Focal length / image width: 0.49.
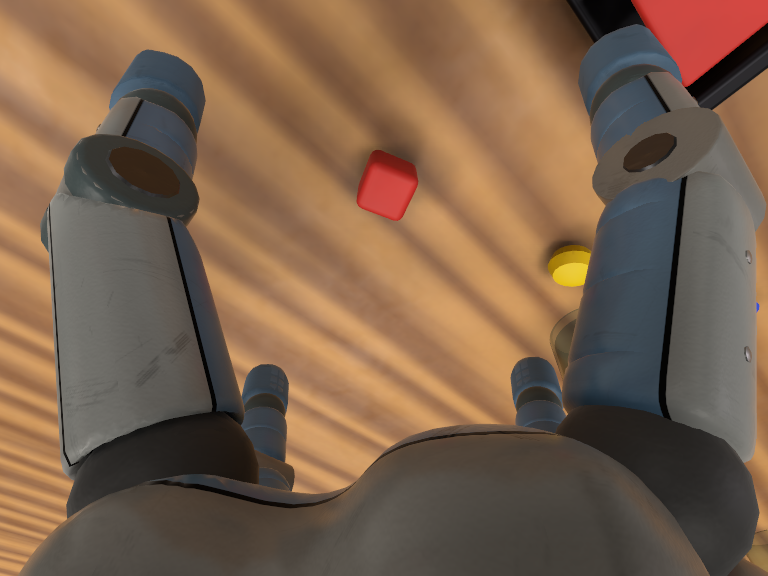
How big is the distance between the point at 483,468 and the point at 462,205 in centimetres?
23.9

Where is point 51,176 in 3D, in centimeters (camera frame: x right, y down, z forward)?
(-21.1, -7.1, 24.6)

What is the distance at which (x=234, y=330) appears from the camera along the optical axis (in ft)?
1.06

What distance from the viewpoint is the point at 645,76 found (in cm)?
8.6

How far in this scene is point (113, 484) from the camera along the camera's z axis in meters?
0.04

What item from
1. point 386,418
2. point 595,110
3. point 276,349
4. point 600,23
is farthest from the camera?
point 386,418

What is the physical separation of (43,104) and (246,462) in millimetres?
275

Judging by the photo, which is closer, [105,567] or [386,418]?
[105,567]

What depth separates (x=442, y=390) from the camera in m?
0.37

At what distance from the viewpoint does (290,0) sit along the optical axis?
19.2cm

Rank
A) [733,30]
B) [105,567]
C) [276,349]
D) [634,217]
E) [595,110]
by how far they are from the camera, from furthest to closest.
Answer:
[276,349] → [733,30] → [595,110] → [634,217] → [105,567]

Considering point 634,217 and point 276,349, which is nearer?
point 634,217

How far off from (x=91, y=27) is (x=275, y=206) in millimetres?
126

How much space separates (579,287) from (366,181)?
187 mm

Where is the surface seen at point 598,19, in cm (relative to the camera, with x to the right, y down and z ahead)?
(10.5, -13.1, 18.9)

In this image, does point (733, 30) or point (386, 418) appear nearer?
point (733, 30)

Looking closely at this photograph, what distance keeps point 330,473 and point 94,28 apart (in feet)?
1.47

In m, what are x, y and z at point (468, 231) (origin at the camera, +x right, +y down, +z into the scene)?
(0.058, -0.039, 0.268)

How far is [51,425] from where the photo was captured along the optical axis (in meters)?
0.40

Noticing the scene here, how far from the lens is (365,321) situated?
1.040ft

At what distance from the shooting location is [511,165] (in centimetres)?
24.0

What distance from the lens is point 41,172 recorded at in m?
0.24

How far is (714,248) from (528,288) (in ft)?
0.82
